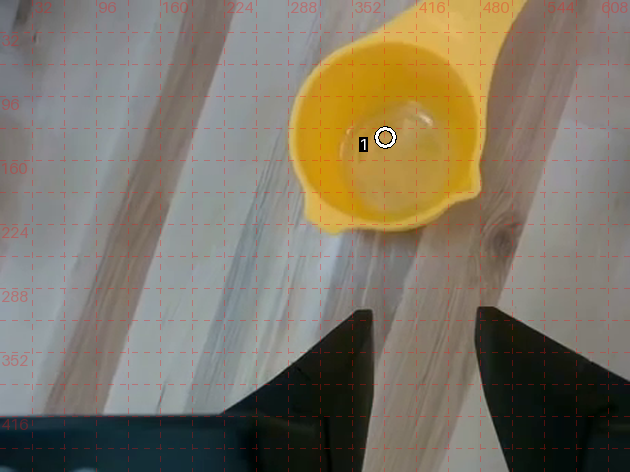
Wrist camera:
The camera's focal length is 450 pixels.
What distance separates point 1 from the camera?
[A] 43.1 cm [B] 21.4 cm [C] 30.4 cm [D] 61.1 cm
B
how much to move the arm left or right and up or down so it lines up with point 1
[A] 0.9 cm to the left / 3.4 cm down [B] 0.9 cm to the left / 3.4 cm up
B
